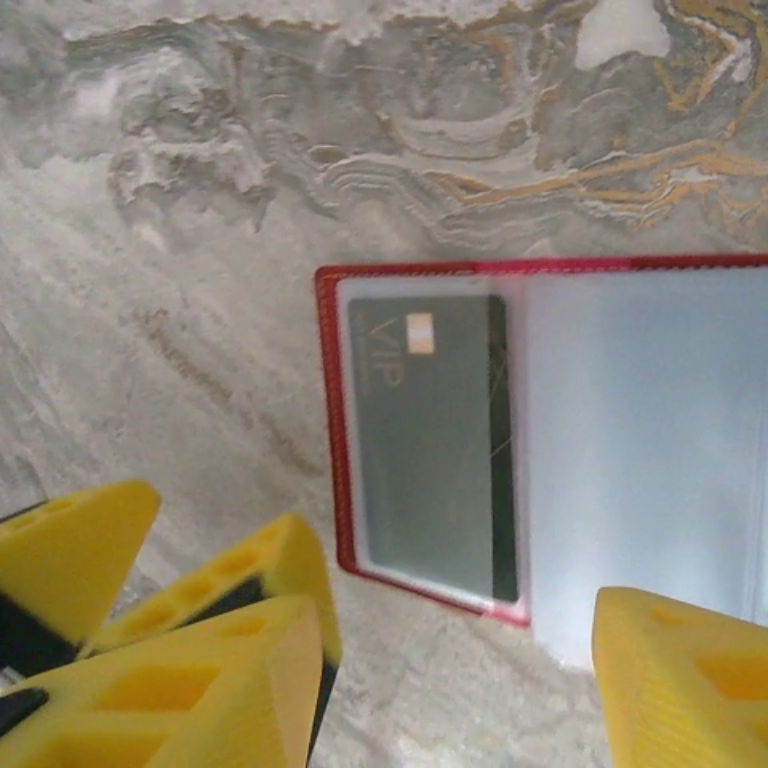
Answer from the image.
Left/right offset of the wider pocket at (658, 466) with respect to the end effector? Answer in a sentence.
Centering the tool tip on the wider pocket at (658, 466) calls for a sideways translation of 47 millimetres to the right.
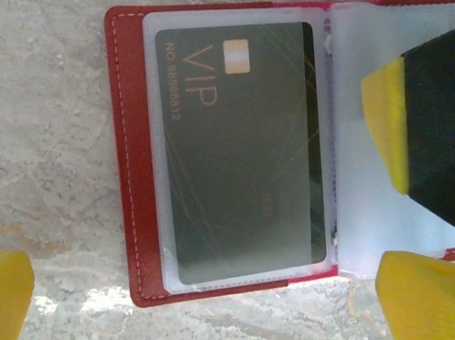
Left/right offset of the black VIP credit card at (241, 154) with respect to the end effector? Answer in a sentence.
Centering the tool tip on the black VIP credit card at (241, 154) calls for a sideways translation of 12 millimetres to the right.
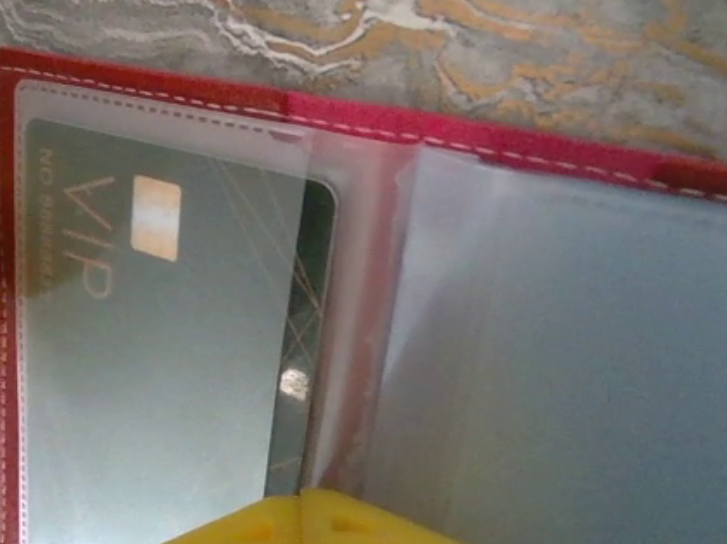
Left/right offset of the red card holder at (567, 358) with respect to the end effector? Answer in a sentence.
Centering the tool tip on the red card holder at (567, 358) calls for a sideways translation of 29 millimetres to the right.
